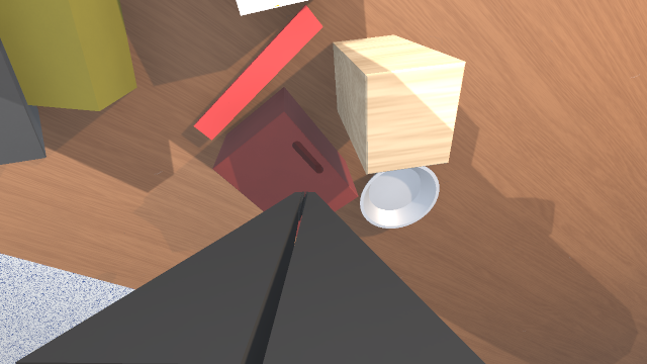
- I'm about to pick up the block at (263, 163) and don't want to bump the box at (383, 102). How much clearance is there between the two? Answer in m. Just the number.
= 0.023
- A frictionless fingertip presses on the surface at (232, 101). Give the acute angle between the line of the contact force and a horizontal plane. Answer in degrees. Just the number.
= 90
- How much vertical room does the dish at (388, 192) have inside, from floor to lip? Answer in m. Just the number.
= 0.015
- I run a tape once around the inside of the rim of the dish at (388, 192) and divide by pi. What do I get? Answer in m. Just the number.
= 0.075
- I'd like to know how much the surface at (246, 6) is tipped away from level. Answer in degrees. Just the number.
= 0
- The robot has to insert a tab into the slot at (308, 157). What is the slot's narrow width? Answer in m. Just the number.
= 0.007
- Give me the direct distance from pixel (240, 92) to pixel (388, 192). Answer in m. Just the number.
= 0.175
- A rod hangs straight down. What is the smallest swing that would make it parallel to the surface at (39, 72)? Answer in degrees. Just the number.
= 90
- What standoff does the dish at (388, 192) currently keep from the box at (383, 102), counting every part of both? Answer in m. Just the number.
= 0.051
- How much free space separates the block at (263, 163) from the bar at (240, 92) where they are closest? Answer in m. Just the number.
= 0.007
